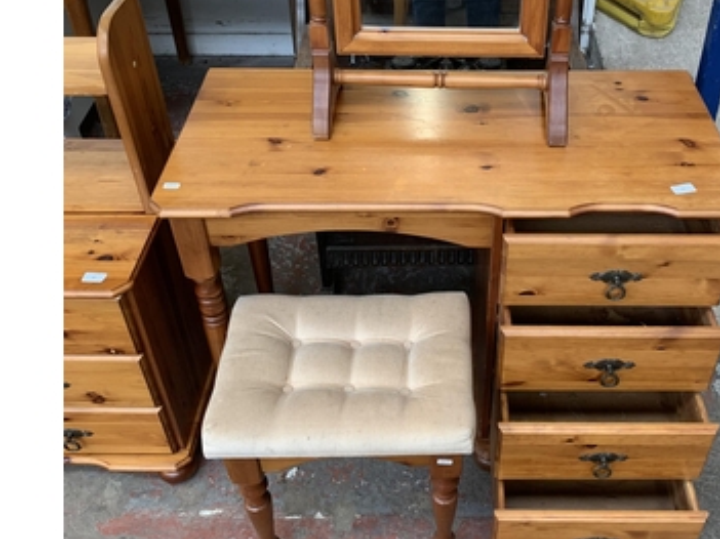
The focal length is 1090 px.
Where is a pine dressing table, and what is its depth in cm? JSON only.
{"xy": [542, 269], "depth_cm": 193.8}
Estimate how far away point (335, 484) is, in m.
2.399
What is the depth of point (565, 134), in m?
2.028
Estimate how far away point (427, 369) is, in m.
2.025
